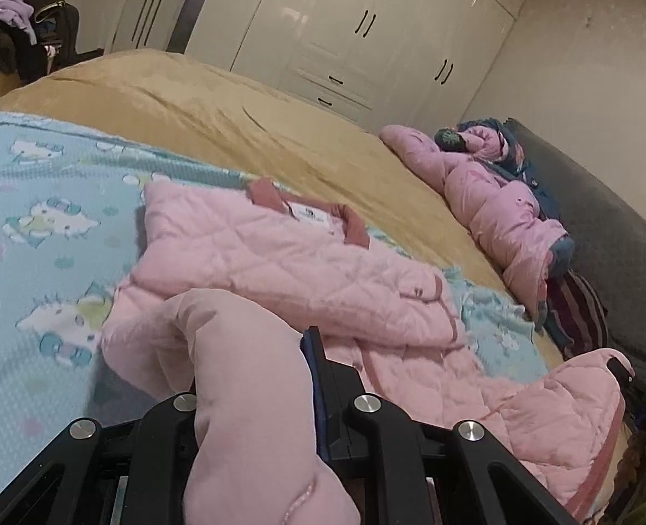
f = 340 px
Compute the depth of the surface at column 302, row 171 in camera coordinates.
around 82.8 cm
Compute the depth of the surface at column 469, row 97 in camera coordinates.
around 266.7 cm
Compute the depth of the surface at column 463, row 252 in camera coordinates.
around 102.5 cm
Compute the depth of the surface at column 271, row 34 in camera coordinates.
around 213.5 cm
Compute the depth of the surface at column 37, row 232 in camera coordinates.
around 29.6 cm
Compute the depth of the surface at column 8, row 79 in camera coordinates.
around 83.3 cm
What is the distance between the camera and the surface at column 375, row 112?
around 267.6 cm
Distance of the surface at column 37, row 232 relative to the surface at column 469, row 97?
around 327.0 cm
